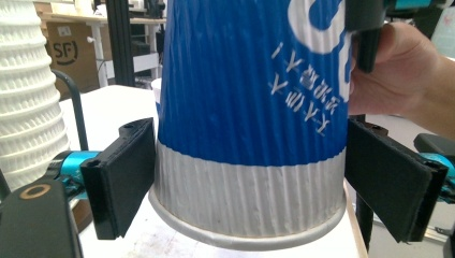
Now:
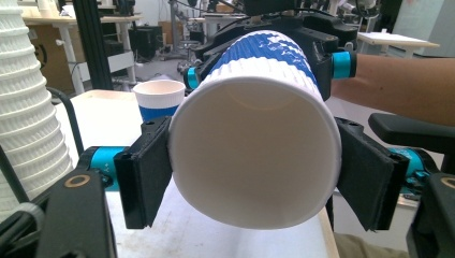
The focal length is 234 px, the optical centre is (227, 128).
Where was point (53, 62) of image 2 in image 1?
[82, 59]
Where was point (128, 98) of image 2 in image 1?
[145, 93]
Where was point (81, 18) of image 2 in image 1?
[111, 17]
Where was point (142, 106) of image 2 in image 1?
[158, 103]
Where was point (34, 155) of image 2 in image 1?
[26, 145]
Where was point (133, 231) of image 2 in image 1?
[132, 247]
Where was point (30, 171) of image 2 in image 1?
[19, 164]
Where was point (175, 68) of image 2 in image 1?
hidden
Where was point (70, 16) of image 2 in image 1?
[102, 15]
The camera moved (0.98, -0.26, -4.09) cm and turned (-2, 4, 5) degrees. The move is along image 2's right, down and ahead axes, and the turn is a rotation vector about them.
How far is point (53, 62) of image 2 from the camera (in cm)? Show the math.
In image 1: (82, 59)
Lens distortion: small
With the camera's turn undone = (82, 59) rotated by (2, -4, -5) degrees = (50, 61)
Disparity in x = 50 - 53 = -3 px, too small to triangulate
Estimated depth ≈ 213.9 cm
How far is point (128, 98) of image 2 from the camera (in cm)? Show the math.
In image 1: (145, 93)
Lens distortion: small
With the camera's turn undone = (145, 93) rotated by (2, -4, -5) degrees = (122, 92)
Disparity in x = 122 - 128 = -6 px, too small to triangulate
Estimated depth ≈ 58.3 cm
